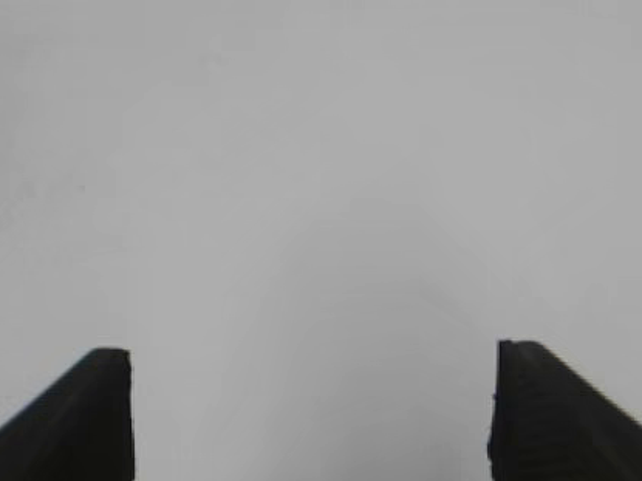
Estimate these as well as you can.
Which one's nearer, the spot at (138, 390) or the spot at (144, 20)?
Answer:
The spot at (138, 390).
Which one's nearer, the spot at (454, 87) or the spot at (300, 271)?
Answer:
The spot at (300, 271).
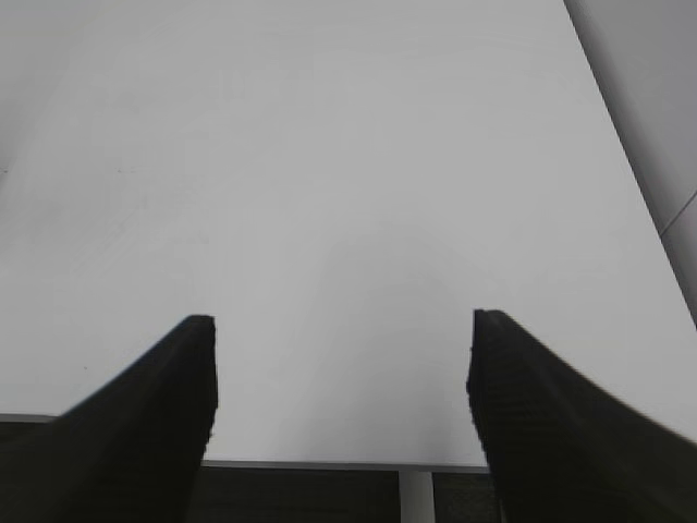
Which one's nearer, the spot at (510, 185) or the spot at (230, 314)?
Answer:
The spot at (230, 314).
Which one's nearer, the spot at (170, 71) or the spot at (97, 161)?
Answer:
The spot at (97, 161).
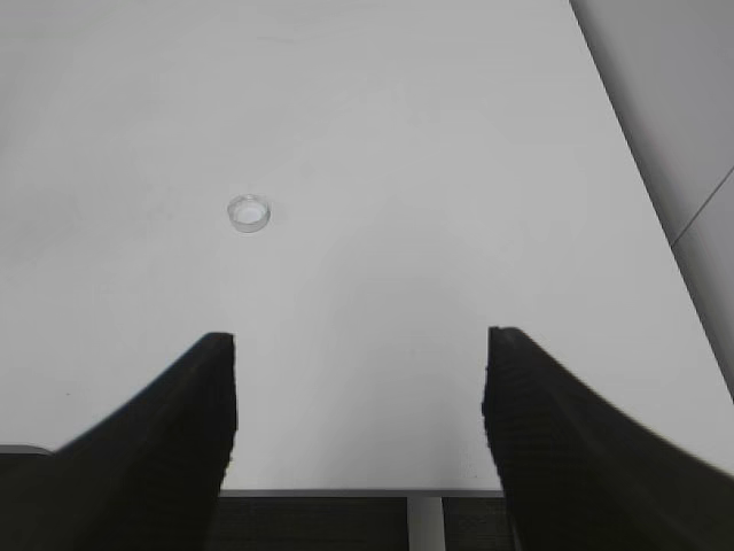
Which one's nearer, the spot at (596, 37) or the spot at (216, 495)?
Answer:
The spot at (216, 495).
Which one's nearer, the spot at (606, 501) or the spot at (611, 269)?
Answer:
The spot at (606, 501).
